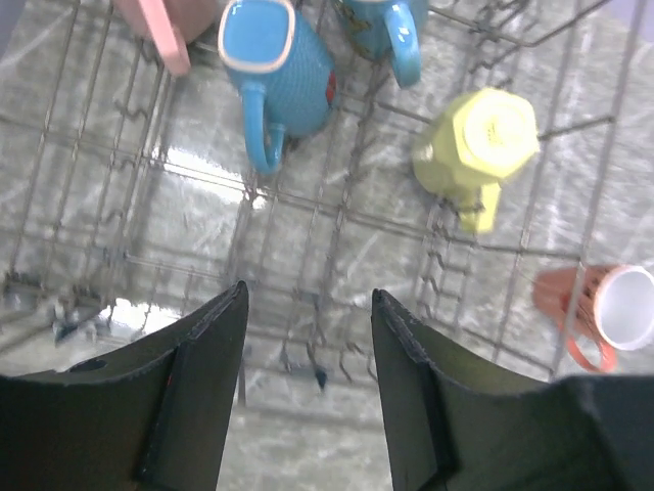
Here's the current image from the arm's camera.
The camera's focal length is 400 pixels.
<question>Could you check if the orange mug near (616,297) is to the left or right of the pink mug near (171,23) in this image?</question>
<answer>right</answer>
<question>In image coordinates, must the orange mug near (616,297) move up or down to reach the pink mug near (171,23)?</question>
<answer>up</answer>
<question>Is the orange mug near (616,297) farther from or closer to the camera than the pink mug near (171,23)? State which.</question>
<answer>farther</answer>
